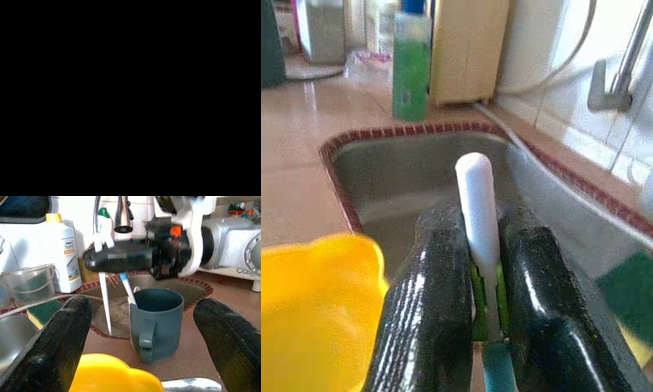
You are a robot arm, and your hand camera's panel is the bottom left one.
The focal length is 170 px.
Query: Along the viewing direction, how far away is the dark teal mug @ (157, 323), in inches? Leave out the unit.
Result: 8.3
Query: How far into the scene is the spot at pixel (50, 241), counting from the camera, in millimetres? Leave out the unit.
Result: 445
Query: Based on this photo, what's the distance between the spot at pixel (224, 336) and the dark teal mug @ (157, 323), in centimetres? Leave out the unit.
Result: 14.1
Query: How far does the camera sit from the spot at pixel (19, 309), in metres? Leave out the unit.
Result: 0.408
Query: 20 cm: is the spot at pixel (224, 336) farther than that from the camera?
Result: no
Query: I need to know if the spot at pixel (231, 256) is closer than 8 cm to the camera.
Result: no
